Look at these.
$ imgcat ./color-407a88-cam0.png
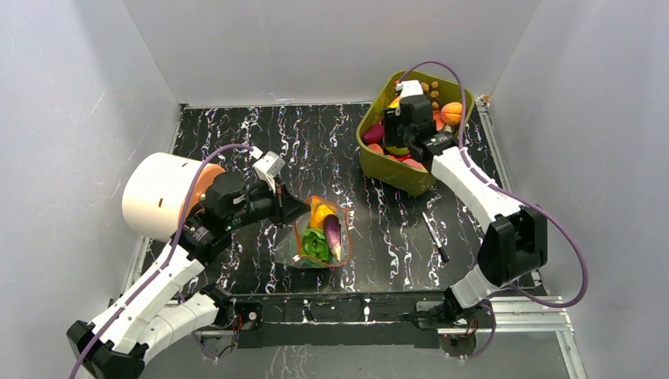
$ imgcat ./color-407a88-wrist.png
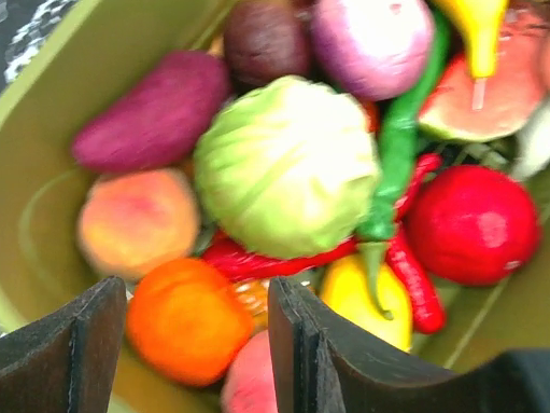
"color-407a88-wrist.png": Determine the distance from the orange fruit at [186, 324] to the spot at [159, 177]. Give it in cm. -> 8.9 cm
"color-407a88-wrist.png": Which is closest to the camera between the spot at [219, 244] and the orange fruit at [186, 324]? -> The orange fruit at [186, 324]
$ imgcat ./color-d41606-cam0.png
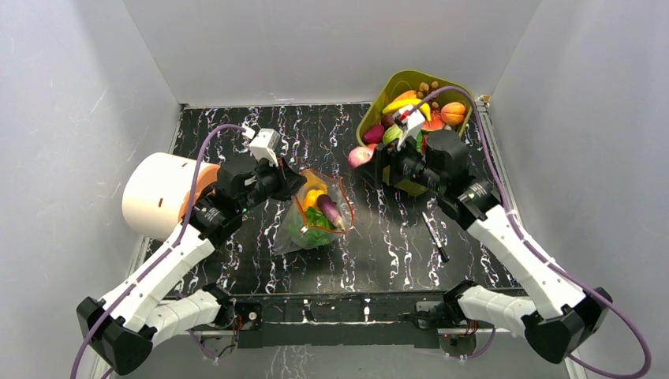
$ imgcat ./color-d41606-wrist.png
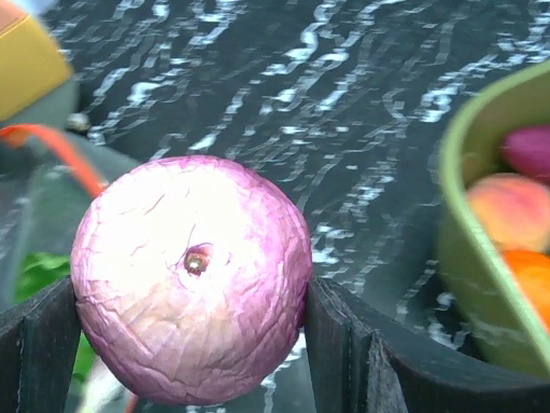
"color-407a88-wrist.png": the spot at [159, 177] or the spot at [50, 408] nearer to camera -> The spot at [50, 408]
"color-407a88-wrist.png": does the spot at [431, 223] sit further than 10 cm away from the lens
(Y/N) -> Y
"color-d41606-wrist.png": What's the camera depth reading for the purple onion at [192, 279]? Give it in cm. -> 12.0 cm
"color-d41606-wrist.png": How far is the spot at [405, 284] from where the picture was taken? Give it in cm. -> 43.9 cm
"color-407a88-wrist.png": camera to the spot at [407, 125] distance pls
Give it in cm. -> 29.7 cm
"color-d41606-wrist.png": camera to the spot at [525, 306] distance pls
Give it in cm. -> 25.7 cm
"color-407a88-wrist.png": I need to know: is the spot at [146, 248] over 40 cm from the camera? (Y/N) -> N
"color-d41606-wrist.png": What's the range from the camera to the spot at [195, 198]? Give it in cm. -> 12.8 cm
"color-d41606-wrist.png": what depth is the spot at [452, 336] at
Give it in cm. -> 41.4 cm
